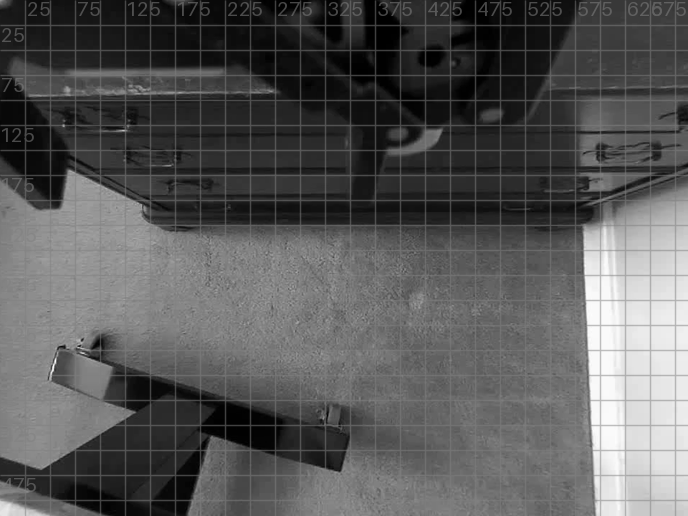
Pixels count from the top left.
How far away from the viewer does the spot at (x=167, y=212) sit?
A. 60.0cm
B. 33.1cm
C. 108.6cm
C

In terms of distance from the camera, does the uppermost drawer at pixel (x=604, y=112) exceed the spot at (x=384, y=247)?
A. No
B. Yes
A

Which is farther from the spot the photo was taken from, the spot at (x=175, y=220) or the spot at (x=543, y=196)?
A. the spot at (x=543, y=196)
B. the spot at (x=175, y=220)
B

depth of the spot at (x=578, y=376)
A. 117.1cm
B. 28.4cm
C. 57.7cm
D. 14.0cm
A

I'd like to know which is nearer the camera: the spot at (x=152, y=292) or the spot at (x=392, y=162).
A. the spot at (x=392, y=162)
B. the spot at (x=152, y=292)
A

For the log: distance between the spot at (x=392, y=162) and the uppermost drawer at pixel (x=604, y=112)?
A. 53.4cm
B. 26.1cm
B

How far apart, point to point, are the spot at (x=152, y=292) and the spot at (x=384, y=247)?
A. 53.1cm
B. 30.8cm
A

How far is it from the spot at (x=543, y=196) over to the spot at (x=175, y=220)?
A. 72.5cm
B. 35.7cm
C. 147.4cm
A

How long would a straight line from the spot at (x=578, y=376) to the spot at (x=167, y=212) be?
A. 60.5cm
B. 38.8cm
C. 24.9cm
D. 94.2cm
D

